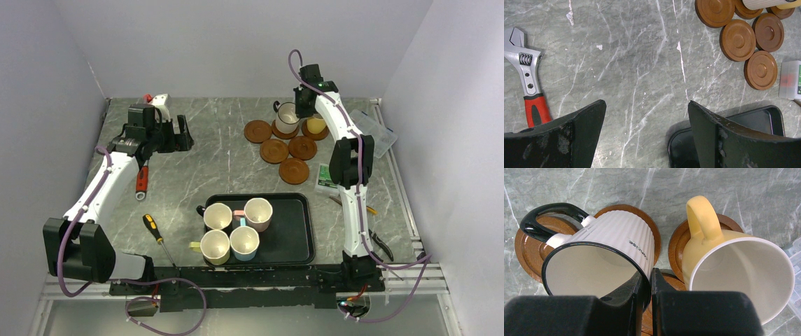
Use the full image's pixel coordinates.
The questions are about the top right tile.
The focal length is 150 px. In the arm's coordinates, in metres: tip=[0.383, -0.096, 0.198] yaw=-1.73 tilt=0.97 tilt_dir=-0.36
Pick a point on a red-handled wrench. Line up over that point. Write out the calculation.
Red-handled wrench: pixel (528, 80)
Where the gripper would land: (625, 97)
Gap right in the picture ~ -0.176 m
Gap up in the picture ~ 0.031 m
Picture right, in the arm's axes = (cos(yaw), sin(yaw)) = (cos(-1.73), sin(-1.73)) = (-0.159, -0.987)
Picture up, in the arm's axes = (-sin(yaw), cos(yaw)) = (0.987, -0.159)
Move = gap right * picture right + gap up * picture up = -0.176 * (-0.159, -0.987) + 0.031 * (0.987, -0.159) = (0.059, 0.169) m
Target = tip + move = (0.383, -0.096) + (0.059, 0.169) = (0.442, 0.073) m
Length of the move = sqrt(0.059**2 + 0.169**2) = 0.179 m
Lined up before moving (within 0.02 m)? 0.179 >= 0.02, so no
